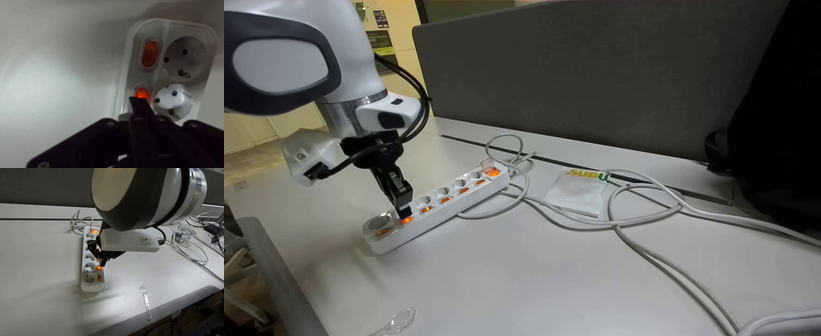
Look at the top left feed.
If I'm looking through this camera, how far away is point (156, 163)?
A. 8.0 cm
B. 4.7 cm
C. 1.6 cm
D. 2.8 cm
A. 8.0 cm

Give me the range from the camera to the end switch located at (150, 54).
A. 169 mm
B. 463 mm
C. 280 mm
A. 169 mm

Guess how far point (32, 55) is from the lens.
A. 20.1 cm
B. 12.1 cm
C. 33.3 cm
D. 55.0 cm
A. 20.1 cm

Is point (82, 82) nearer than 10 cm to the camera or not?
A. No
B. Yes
A. No

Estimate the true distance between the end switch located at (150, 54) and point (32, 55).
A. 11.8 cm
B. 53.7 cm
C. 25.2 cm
A. 11.8 cm

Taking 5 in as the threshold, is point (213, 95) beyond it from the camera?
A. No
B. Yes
B. Yes

